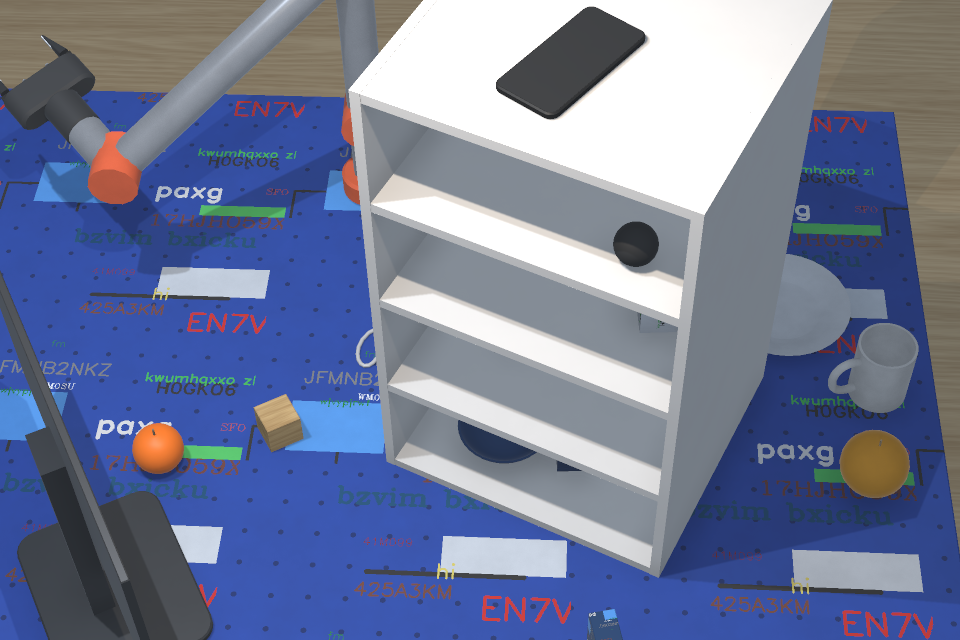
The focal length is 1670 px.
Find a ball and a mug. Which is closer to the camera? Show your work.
Ball: at (636, 244), depth ≈ 154.2 cm
Mug: at (870, 373), depth ≈ 196.5 cm
Compare the depths: 154.2 < 196.5
Answer: ball
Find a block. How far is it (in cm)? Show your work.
Location: (278, 422)
Edge pixels: (269, 401), (288, 444)
Size in pixels = √((288 − 269)² + (444 − 401)²) = 47 px
Real size ≈ 5.6 cm
Distance from the camera = focal length × real size / size in pixels = 1670 × 5.6 / 47 = 199.0 cm
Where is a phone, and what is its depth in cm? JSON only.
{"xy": [570, 62], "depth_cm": 153.3}
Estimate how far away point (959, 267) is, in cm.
315.4
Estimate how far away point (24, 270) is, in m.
2.182
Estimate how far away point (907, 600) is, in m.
1.846
